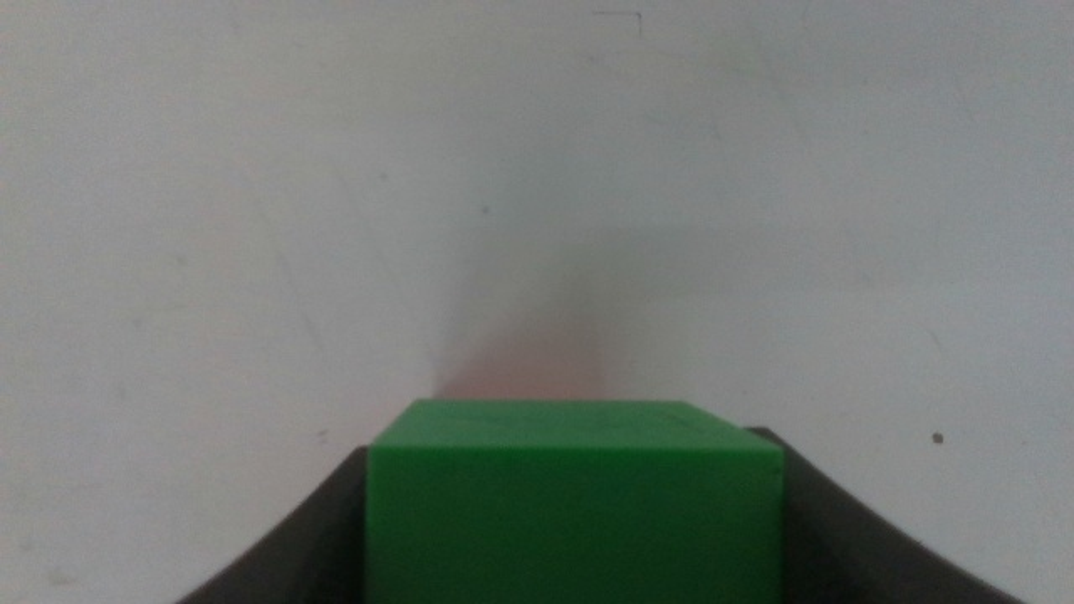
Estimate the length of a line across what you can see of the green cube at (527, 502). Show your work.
Physical span ≈ 5.4 cm
Edge pixels: (368, 502), (781, 502)
Span in the image = 781 - 368 = 413 px
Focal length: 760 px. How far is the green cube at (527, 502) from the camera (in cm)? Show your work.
Depth = focal length * physical span / span in the image = 760 * 5.4 / 413 = 9.9 cm
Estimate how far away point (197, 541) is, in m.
0.20
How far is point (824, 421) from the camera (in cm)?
22.3
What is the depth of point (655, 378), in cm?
22.0
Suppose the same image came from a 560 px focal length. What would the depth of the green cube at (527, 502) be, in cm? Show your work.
Depth = focal length * physical span / span in the image = 560 * 5.4 / 413 = 7.3 cm
